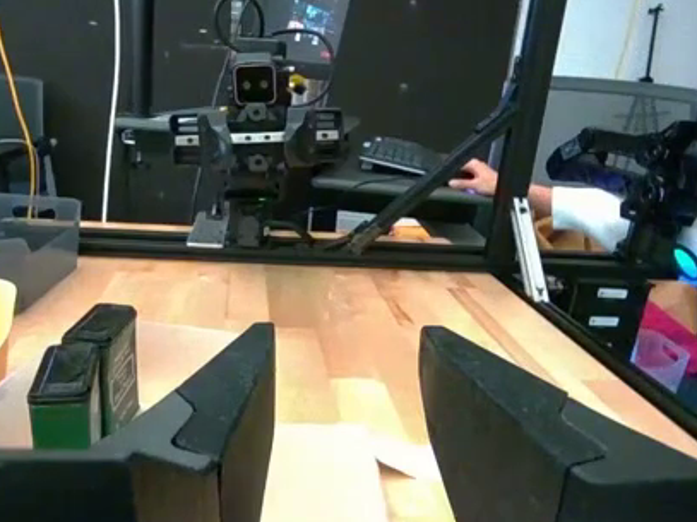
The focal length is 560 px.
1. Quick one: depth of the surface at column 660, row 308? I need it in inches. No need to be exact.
50
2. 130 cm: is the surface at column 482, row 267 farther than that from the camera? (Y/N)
N
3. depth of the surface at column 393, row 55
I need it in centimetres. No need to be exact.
340
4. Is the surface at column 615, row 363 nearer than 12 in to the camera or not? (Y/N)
N
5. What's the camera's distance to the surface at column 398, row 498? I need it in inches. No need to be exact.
14
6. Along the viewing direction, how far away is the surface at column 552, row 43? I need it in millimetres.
770
